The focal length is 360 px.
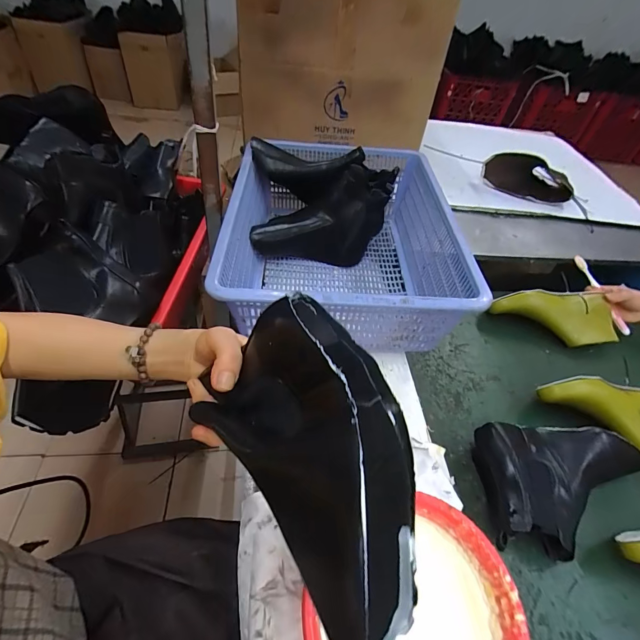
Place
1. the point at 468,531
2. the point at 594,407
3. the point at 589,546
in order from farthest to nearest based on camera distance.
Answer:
the point at 594,407 > the point at 589,546 > the point at 468,531

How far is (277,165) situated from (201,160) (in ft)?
0.625

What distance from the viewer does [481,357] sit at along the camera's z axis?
26.18 inches

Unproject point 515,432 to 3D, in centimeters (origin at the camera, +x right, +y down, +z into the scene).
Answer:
(27.7, 16.0, 50.9)

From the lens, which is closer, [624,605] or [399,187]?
[624,605]

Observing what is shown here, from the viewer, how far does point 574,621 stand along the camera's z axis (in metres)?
0.410

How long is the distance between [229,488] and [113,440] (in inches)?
15.97

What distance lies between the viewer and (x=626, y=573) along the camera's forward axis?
0.454 meters

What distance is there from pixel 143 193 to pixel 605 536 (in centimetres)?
91.6

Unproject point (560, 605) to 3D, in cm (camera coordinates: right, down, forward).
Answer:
(28.1, 33.4, 41.9)

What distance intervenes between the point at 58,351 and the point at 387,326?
391 millimetres

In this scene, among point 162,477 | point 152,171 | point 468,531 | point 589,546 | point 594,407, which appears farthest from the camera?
point 162,477

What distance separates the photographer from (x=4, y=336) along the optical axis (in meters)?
0.339

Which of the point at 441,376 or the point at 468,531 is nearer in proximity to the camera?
the point at 468,531

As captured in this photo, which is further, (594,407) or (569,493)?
(594,407)

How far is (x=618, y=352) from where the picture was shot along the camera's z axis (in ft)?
2.321

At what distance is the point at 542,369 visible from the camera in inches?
26.70

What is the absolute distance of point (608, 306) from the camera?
0.710 m

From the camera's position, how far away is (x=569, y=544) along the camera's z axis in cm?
43.1

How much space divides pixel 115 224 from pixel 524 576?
71.9 centimetres

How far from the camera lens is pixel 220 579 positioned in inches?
16.63

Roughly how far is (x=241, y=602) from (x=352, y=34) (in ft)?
3.431

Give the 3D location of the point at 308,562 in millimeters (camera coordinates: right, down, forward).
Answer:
(-7, 149, 220)
